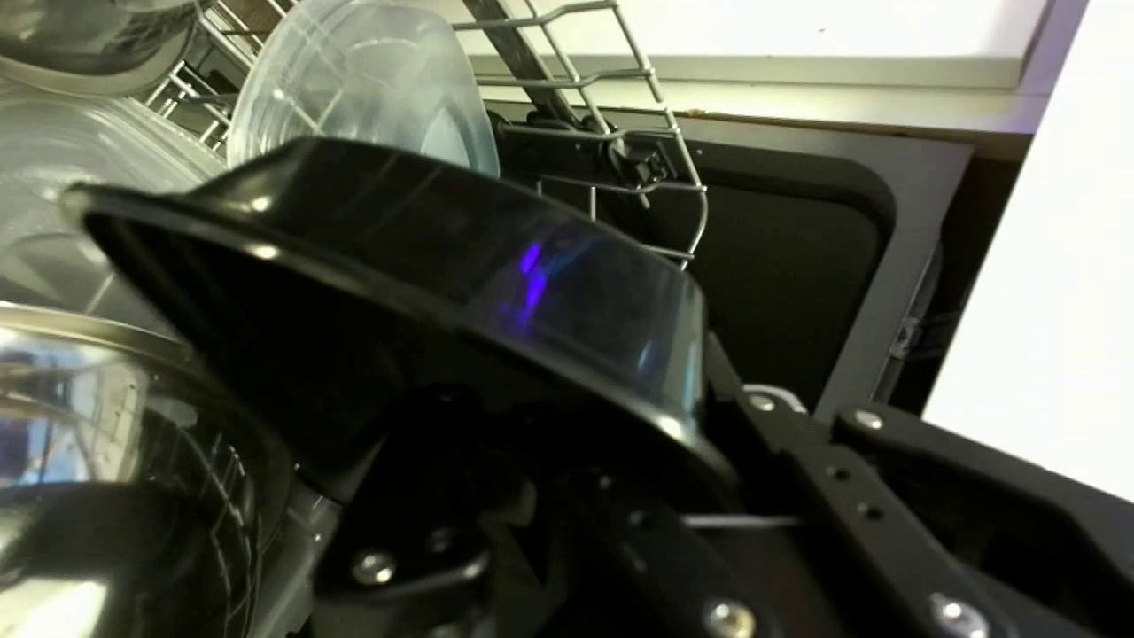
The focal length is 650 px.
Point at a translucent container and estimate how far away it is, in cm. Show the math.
Position in the image: (360, 76)
Edge pixels: (245, 80), (476, 90)
Span in pixels = √((476 − 245)² + (90 − 80)²) = 231 px
True span ≈ 10.8 cm
Depth = focal length × true span / span in pixels = 650 × 10.8 / 231 = 30.4 cm
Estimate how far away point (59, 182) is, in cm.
23.3
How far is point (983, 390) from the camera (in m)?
0.257
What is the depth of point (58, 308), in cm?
22.6
